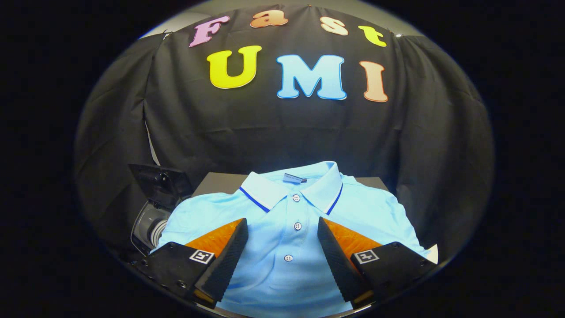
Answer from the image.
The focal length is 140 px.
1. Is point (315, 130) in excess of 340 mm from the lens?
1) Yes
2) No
1) Yes
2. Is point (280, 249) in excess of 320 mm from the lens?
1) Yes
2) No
2) No
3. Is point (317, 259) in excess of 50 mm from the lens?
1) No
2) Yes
2) Yes
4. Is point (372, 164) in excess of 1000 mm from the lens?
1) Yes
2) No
2) No
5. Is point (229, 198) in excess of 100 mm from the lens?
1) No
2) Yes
2) Yes
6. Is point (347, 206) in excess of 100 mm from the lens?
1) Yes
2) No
1) Yes
